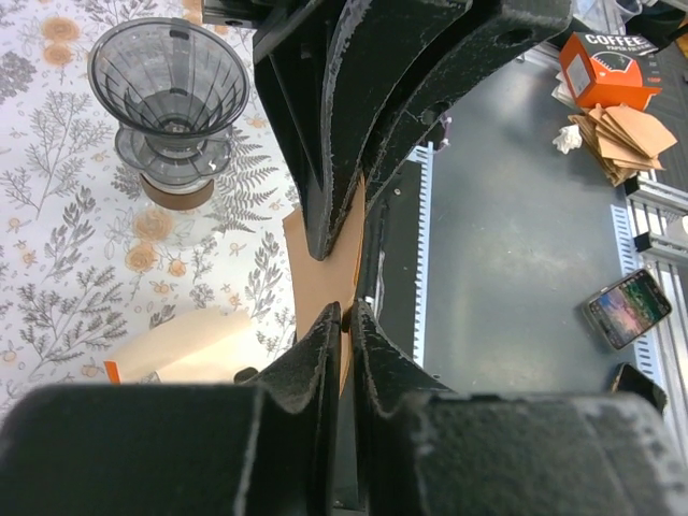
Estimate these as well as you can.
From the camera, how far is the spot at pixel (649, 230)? approximately 68.8 cm
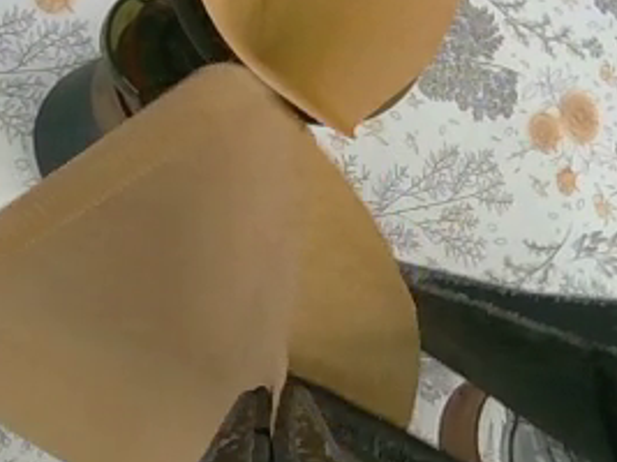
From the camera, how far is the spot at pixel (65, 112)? approximately 44.7 cm
